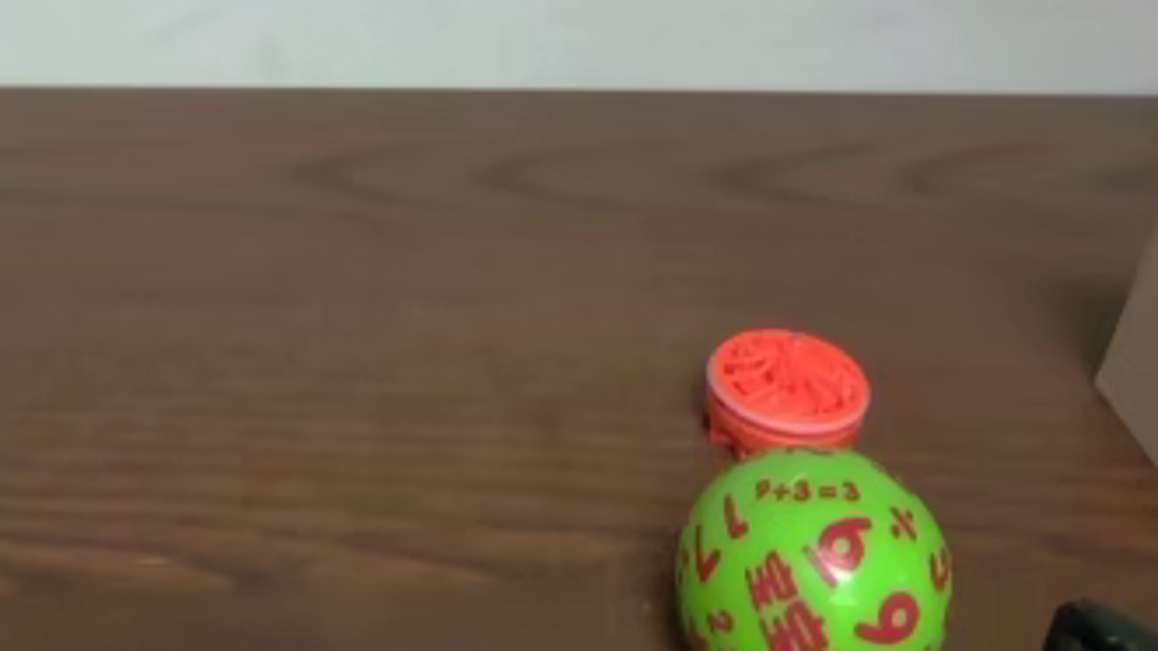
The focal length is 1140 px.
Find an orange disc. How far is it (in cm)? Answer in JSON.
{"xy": [788, 383], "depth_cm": 36.7}
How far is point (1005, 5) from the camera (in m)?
0.61
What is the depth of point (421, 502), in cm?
35.2
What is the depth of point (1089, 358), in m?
0.42
